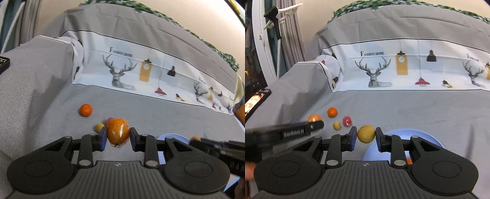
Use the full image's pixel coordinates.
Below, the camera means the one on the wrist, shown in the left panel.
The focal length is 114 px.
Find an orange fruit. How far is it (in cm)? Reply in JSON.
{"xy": [118, 132], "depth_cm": 13.8}
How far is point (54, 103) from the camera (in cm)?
29.5
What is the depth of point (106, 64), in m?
0.554
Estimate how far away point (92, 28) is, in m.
0.471
